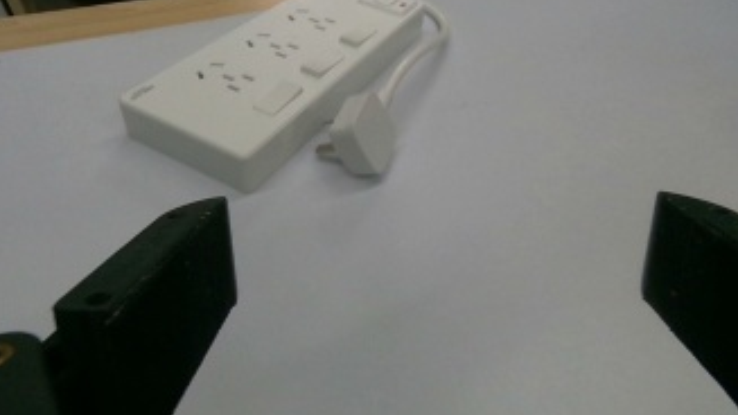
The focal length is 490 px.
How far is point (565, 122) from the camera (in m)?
0.326
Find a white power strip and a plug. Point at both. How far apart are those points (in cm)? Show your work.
White power strip: at (238, 104), depth ≈ 26.3 cm
Plug: at (359, 147), depth ≈ 24.7 cm
Difference in the image plane ≈ 7.1 cm
Depth difference = 26.3 - 24.7 = 1.6 cm
Straight-line distance = √(difference in the image plane² + depth difference²) = √(7.1² + 1.6²) = 7.3 cm
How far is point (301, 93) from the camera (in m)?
0.275
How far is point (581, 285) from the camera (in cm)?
23.3
